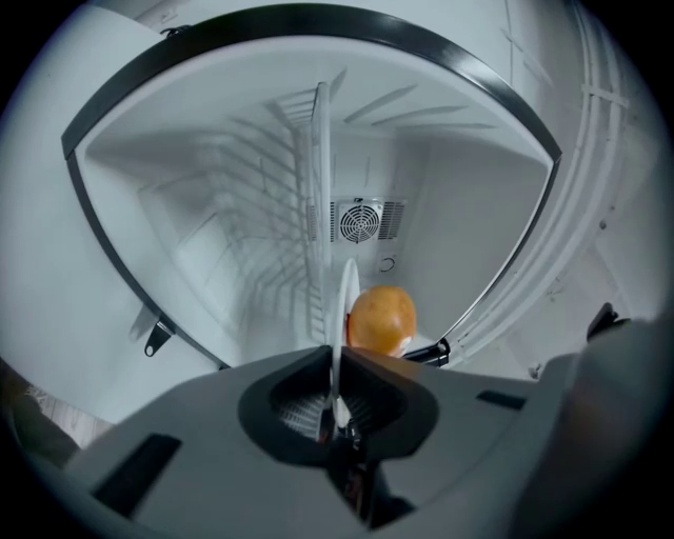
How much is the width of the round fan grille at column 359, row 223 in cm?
roughly 8.0 cm
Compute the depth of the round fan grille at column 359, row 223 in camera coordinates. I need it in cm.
Roughly 31.2 cm.
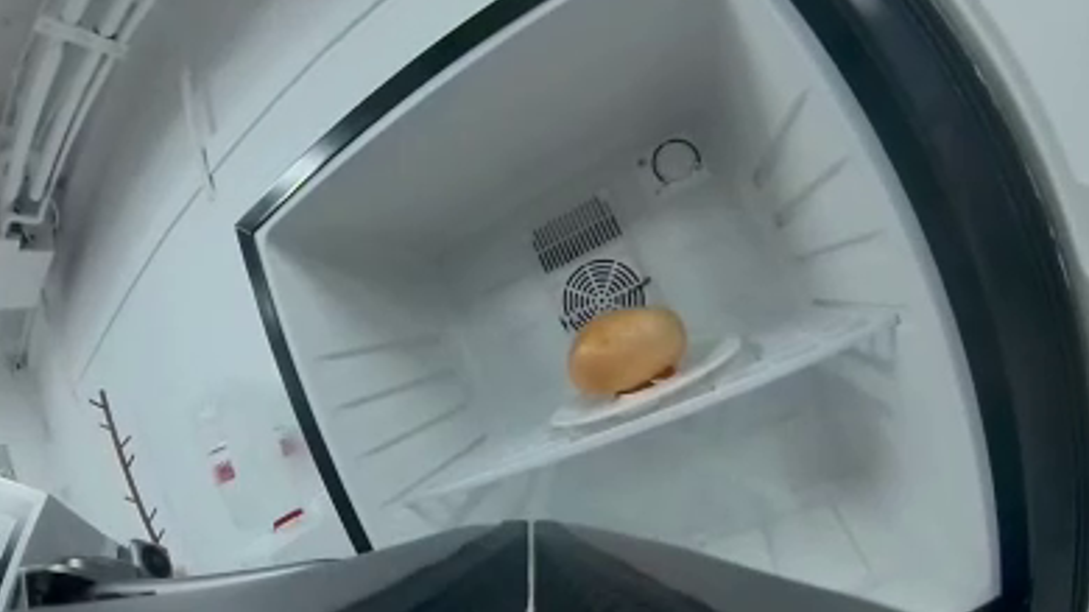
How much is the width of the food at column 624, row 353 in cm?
roughly 5.7 cm
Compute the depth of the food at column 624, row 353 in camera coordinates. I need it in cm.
Roughly 29.8 cm.
